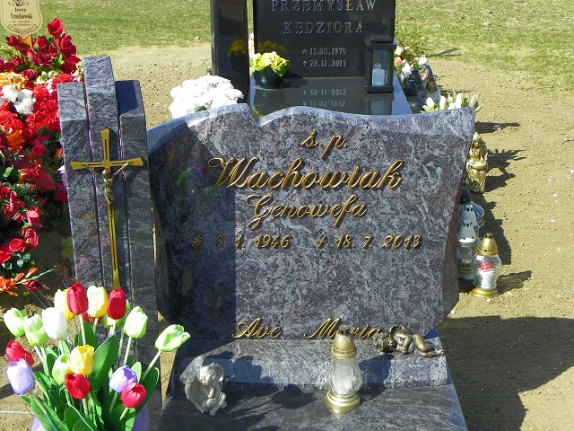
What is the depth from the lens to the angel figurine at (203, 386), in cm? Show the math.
Edges: (211, 363), (211, 415)
Physical size across the view ~ 12.4 cm
Size in pixels = 415 - 363 = 52 px
Focal length ~ 890 px
Distance from the camera = focal length * physical size / size in pixels = 890 * 12.4 / 52 = 212.2 cm
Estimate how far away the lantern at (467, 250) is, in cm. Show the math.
Edges: (467, 219), (467, 281)
Physical size across the view ~ 23.0 cm
Size in pixels = 281 - 219 = 62 px
Distance from the camera = focal length * physical size / size in pixels = 890 * 23.0 / 62 = 330.2 cm
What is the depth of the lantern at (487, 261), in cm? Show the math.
Edges: (491, 233), (481, 297)
Physical size across the view ~ 23.5 cm
Size in pixels = sqrt((491 - 481)**2 + (297 - 233)**2) = 65 px
Distance from the camera = focal length * physical size / size in pixels = 890 * 23.5 / 65 = 321.8 cm
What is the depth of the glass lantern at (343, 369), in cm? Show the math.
Edges: (347, 326), (340, 413)
Physical size across the view ~ 20.4 cm
Size in pixels = sqrt((347 - 340)**2 + (413 - 326)**2) = 87 px
Distance from the camera = focal length * physical size / size in pixels = 890 * 20.4 / 87 = 208.7 cm
